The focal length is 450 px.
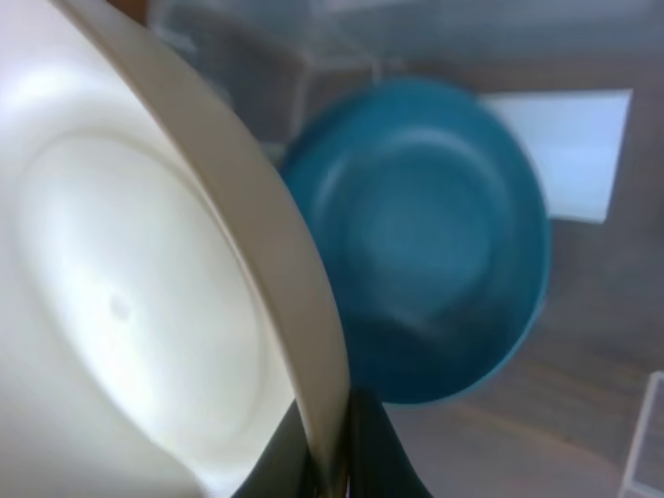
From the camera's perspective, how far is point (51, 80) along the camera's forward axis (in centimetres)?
12.5

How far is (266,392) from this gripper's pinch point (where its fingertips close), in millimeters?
46

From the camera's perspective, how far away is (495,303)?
0.901 ft

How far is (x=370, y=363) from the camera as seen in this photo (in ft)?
1.00

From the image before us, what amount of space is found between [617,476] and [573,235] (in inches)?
5.56

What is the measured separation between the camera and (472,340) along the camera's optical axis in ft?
0.91

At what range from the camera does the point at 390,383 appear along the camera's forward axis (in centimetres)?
28.5

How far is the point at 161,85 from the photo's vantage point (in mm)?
76

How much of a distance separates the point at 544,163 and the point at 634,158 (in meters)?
0.05

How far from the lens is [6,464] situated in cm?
16.3

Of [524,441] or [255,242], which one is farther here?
[524,441]

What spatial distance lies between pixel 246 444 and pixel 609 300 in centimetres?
22.0

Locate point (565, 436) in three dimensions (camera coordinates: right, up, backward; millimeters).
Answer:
(142, -114, -275)

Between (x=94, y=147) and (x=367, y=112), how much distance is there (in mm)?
200

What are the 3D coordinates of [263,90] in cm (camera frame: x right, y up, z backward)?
(-6.2, 14.3, -40.3)

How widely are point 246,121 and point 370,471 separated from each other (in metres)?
0.39

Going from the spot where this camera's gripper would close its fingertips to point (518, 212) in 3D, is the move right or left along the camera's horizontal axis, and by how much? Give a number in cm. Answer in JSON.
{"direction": "right", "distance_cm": 11.0}

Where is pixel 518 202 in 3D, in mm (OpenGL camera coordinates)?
(108, 27, -262)

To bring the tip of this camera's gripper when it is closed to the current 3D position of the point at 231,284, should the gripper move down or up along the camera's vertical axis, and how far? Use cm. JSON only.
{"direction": "up", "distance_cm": 2.4}

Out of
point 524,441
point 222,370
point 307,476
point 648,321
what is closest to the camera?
point 307,476

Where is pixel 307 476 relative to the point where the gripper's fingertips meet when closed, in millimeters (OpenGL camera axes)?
(-2, 0, 27)

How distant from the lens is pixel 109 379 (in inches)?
6.60

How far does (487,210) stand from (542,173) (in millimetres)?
39

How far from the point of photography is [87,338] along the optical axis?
0.542 feet

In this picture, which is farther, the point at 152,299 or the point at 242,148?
the point at 152,299

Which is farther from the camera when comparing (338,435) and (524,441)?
(524,441)

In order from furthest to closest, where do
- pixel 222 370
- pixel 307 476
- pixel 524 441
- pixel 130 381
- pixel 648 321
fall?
pixel 524 441
pixel 648 321
pixel 130 381
pixel 222 370
pixel 307 476
